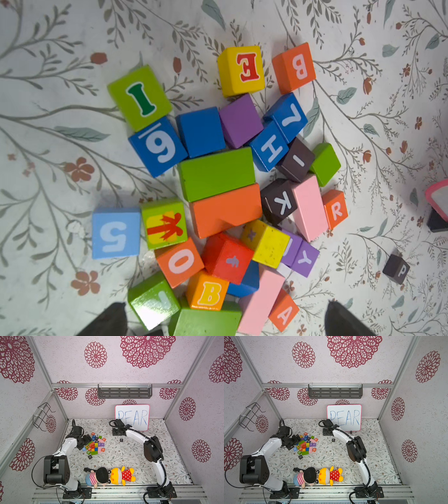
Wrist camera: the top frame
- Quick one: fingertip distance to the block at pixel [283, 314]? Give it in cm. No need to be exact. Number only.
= 15
